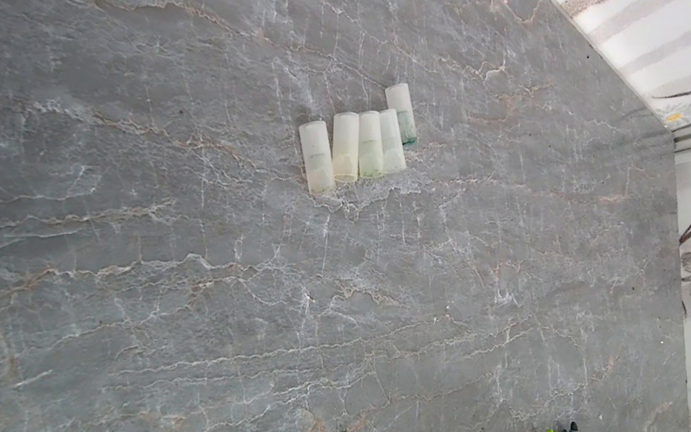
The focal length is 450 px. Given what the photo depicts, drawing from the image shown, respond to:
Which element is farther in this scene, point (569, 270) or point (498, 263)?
point (569, 270)

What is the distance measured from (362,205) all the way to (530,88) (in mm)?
248

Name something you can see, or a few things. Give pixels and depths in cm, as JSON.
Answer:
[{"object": "desk", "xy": [51, 268], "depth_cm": 17.5}]

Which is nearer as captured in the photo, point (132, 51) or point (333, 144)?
point (132, 51)

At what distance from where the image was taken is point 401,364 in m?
0.277

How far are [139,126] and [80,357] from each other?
0.306ft

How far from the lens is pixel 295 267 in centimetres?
24.0

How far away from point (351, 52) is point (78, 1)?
0.148 meters

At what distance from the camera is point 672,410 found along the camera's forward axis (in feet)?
1.792

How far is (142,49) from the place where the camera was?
8.27 inches

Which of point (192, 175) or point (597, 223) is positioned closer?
point (192, 175)

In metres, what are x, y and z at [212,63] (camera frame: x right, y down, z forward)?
(-0.065, -0.069, 0.229)

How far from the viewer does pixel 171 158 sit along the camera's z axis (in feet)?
0.688

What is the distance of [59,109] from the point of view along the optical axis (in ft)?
0.609

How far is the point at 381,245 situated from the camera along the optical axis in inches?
11.05

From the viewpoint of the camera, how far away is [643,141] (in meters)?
0.604

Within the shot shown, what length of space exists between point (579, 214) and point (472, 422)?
0.822 ft

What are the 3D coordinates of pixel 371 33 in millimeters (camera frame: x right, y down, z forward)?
(19, -111, 304)
